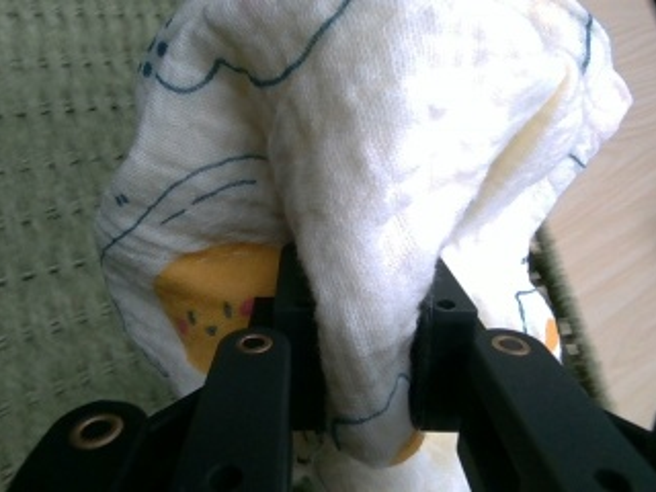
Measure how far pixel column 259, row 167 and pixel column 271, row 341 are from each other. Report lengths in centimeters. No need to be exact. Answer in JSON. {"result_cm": 4}
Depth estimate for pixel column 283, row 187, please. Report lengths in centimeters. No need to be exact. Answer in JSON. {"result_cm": 8}
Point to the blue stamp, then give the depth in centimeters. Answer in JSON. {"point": null, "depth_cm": null}
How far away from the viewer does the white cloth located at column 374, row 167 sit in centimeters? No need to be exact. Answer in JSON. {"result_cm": 7}
